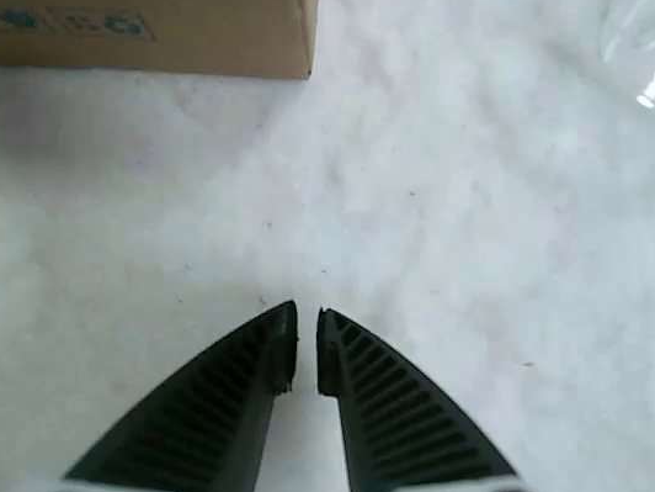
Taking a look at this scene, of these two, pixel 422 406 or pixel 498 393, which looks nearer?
pixel 422 406

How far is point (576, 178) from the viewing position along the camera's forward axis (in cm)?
15.6

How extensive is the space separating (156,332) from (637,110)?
147 millimetres

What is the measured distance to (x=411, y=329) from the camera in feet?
0.497

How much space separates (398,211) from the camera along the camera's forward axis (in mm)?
157

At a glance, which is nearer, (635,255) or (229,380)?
(229,380)

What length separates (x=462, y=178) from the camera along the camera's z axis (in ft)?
0.515

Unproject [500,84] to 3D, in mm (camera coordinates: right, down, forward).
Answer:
(49, -46, 161)

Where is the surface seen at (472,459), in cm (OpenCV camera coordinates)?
(2.2, 3.3, 8.6)

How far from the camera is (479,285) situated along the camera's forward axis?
153 mm

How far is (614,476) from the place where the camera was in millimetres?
144

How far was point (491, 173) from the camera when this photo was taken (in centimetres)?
15.7

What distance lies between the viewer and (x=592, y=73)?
16.1 centimetres

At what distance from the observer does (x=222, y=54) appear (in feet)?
0.485

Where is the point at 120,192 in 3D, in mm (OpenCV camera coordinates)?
(-60, -15, 160)

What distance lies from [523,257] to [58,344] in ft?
0.429

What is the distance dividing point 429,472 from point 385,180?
0.090m

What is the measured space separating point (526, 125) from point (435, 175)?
2.9cm

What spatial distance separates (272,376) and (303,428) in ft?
0.119

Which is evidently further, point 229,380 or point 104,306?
point 104,306

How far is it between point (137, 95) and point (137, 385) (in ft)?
0.269
